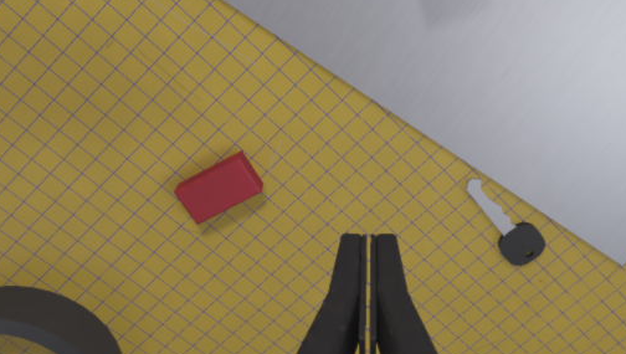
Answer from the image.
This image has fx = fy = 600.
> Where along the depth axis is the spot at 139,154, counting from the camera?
Estimated at 26.9cm.
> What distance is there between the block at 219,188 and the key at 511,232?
Estimated: 13.6cm.
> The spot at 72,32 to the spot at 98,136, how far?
4.4cm or so.
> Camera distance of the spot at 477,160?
That's 26.4cm.
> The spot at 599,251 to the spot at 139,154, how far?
About 22.1cm apart.
